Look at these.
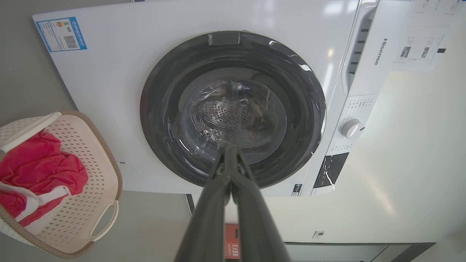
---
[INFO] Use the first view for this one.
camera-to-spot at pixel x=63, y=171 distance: 409 mm.
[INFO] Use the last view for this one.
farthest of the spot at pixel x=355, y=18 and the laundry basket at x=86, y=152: The laundry basket at x=86, y=152.
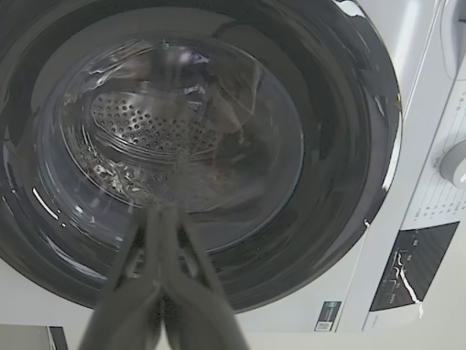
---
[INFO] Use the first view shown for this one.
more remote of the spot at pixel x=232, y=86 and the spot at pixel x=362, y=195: The spot at pixel x=362, y=195.
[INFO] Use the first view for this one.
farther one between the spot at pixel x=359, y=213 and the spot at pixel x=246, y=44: The spot at pixel x=359, y=213.
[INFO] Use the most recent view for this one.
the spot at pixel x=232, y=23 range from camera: 405 mm.
